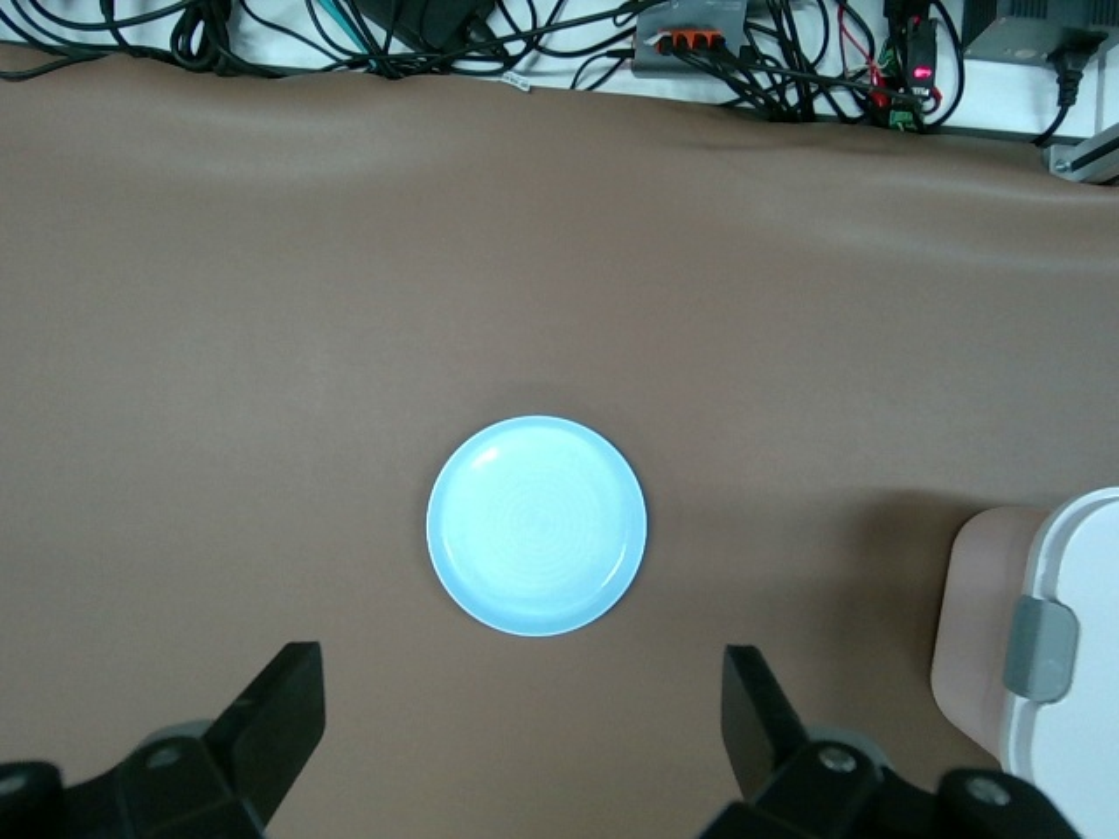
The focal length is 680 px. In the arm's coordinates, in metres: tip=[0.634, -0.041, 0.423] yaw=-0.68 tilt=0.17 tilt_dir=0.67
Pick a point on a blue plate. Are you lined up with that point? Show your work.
Blue plate: pixel (537, 526)
Spot straight below the gripper: (536, 537)
Offset right in the image ≈ 0.000 m
Offset up in the image ≈ 0.009 m
Image right, in the arm's axes = (cos(yaw), sin(yaw)) = (cos(-0.68), sin(-0.68)) = (0.778, -0.629)
Image up, in the arm's axes = (-sin(yaw), cos(yaw)) = (0.629, 0.778)
Move = offset right × image right + offset up × image up = 0.000 × (0.778, -0.629) + 0.009 × (0.629, 0.778) = (0.006, 0.007) m
Goal = tip + move = (0.634, -0.041) + (0.006, 0.007) = (0.640, -0.034) m
Length of the move = √(0.006² + 0.007²) = 0.009 m
Lined up (within 0.02 m)? 0.009 < 0.02, so yes
